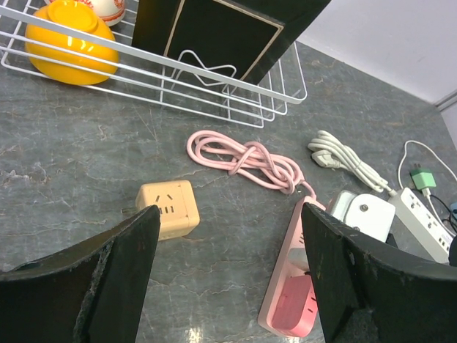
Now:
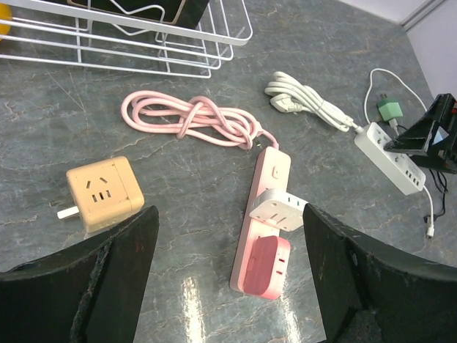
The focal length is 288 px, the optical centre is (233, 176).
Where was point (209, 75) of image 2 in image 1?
[261, 126]
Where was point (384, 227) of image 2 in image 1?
hidden
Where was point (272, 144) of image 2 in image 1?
[310, 194]
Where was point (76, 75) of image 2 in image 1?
[155, 111]
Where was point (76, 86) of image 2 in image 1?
[153, 120]
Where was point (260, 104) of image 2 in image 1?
[302, 156]
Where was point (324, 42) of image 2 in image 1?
[363, 112]
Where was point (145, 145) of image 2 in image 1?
[201, 176]
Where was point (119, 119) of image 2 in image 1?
[183, 151]
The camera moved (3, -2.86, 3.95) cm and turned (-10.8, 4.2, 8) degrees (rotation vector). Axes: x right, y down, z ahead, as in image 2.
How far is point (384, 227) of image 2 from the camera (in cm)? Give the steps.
Same point in image 1: hidden, so can't triangulate
Estimated depth ≈ 50.4 cm
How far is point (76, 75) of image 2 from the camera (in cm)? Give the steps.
Same point in image 1: (155, 111)
Lens distortion: small
With the camera's turn undone = (155, 111) rotated by (10.8, -4.2, -8) degrees = (113, 63)
Shift in x = 113 - 76 = 37 px
Pixels from centre = 113 - 233 = -120 px
Depth = (focal length * move right - pixels from centre * move ahead) / shift = (288 * 3 - (-120) * 3.95) / 37 = (864 - (-474)) / 37 = 1338 / 37 = 36.2 cm
